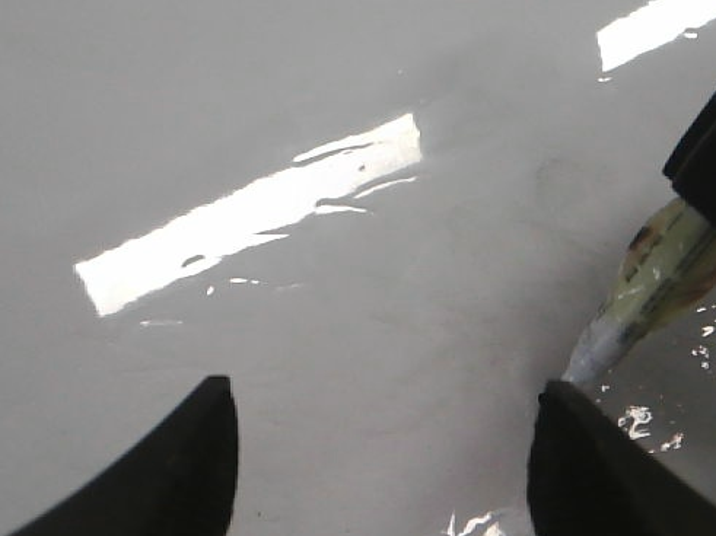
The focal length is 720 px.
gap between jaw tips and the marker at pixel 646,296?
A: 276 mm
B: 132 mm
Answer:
B
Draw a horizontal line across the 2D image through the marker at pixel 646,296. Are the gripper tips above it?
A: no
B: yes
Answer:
A
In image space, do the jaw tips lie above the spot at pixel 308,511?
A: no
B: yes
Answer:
B
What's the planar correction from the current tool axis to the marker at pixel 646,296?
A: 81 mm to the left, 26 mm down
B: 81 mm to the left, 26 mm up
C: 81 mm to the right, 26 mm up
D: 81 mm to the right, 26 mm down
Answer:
D
